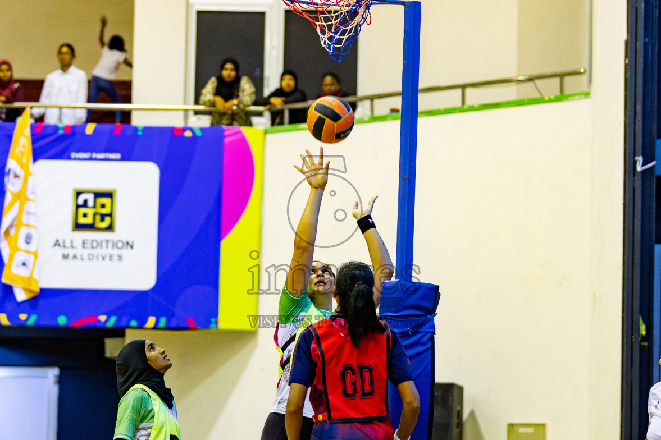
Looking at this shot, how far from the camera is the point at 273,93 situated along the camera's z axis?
753 inches

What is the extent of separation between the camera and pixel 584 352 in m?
14.0

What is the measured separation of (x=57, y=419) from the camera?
71.3 feet

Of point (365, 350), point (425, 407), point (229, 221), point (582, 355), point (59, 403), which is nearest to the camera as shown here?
point (365, 350)

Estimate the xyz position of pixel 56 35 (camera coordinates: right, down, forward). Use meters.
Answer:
(-3.93, -2.64, 25.53)

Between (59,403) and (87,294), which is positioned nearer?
(87,294)

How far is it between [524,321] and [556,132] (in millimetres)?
1579

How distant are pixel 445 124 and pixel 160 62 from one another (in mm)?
5596

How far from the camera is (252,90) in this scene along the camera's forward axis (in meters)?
19.1

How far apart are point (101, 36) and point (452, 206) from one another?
29.1ft

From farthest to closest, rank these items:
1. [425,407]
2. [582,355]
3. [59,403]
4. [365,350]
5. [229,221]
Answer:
[59,403] → [229,221] → [582,355] → [425,407] → [365,350]

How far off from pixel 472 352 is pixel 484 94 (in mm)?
4707

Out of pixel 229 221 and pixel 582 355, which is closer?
pixel 582 355

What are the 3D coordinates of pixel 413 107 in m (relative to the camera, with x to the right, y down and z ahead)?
(0.50, -0.68, 10.71)

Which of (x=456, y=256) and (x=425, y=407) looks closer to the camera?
(x=425, y=407)

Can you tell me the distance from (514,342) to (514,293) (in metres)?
0.41

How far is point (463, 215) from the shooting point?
50.2 feet

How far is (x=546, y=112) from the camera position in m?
14.7

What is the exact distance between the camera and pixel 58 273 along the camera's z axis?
57.0 ft

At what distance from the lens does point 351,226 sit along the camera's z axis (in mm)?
16485

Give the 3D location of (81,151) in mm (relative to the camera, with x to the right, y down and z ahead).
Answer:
(-2459, -680, 17593)

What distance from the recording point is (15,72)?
83.3 feet

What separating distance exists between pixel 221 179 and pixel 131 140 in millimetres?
1000
